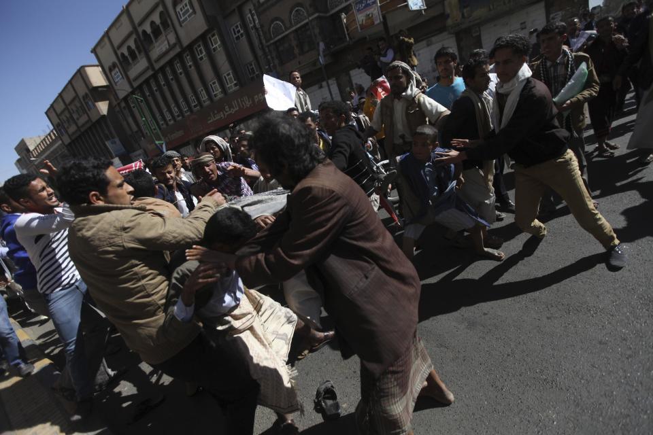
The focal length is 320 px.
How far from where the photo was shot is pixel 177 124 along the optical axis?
91.7ft

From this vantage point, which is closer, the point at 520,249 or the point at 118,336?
the point at 520,249

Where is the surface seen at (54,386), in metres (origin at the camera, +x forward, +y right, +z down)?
(2.84, -2.40, 1.49)

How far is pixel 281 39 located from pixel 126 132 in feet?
84.6

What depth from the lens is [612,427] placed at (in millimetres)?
1604

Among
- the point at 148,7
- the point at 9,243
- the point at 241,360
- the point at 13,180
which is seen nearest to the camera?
the point at 241,360

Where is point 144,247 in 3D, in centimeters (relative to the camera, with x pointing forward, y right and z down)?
(158, -89, 15)

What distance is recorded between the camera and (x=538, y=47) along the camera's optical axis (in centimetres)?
755

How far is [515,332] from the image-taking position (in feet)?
7.63

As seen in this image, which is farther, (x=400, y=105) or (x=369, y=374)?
(x=400, y=105)

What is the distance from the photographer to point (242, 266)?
4.47ft

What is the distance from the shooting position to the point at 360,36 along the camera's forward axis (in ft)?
57.1

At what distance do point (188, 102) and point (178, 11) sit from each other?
679 centimetres

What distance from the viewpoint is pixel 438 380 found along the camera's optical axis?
1.97 metres

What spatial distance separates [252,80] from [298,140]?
79.0 ft

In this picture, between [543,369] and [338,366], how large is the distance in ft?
4.65

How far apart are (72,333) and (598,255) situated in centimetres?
445

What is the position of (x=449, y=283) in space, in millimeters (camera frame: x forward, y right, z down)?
(3076, 1176, 632)

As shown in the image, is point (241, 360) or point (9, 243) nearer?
point (241, 360)

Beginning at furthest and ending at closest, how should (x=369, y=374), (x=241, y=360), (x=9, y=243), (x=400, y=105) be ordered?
(x=400, y=105)
(x=9, y=243)
(x=241, y=360)
(x=369, y=374)

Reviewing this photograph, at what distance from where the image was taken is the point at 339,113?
3.45 meters

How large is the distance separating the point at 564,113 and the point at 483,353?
2802mm

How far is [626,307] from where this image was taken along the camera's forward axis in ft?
7.27
